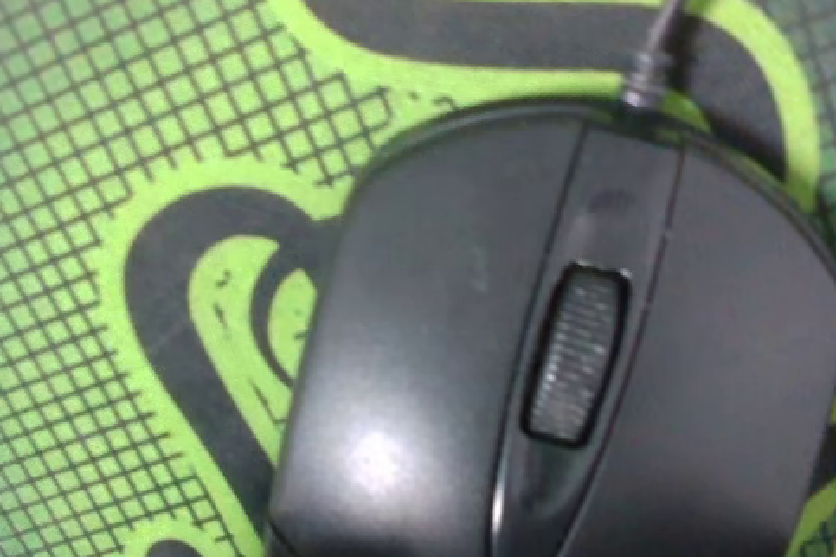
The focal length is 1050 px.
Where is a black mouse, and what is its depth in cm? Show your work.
Pixel: (405, 424)
Edge pixels: (291, 416), (790, 538)
Apparent size = √((790 − 291)² + (538 − 416)²) = 514 px
Real size ≈ 5.7 cm
Depth = focal length × real size ÷ apparent size = 1050 × 5.7 ÷ 514 = 11.6 cm
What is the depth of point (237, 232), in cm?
13.7
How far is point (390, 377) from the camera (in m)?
0.116
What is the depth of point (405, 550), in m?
0.118
